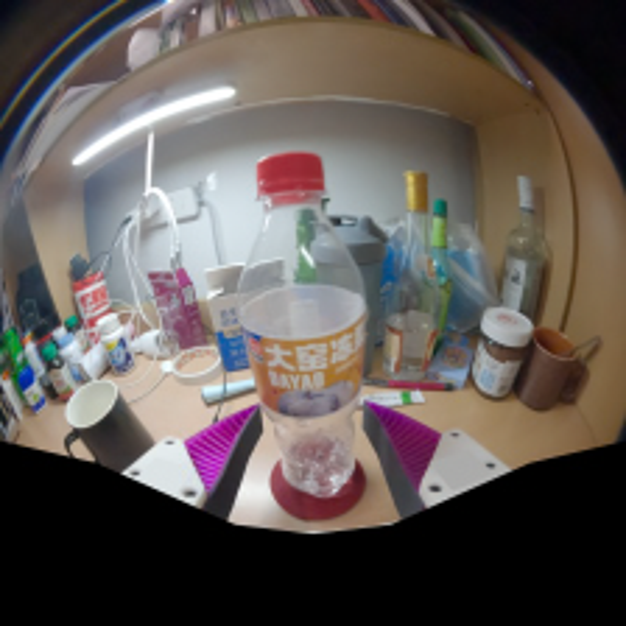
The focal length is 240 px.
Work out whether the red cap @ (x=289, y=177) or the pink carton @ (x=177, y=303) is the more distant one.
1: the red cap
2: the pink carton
2
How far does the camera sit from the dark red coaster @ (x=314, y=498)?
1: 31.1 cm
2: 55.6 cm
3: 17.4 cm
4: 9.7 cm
3
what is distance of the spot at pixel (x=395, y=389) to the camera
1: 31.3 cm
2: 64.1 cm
1
